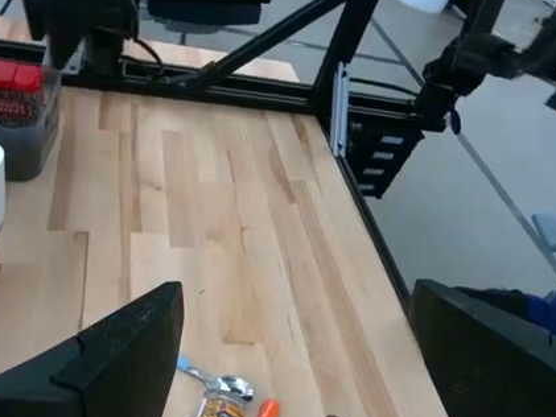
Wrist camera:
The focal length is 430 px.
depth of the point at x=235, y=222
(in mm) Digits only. 536
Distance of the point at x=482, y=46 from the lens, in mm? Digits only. 687
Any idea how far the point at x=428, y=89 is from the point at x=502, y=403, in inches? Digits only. 31.8
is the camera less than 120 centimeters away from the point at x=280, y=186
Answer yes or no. Yes
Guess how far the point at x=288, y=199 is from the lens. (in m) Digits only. 0.592
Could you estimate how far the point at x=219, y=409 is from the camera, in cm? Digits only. 33.5
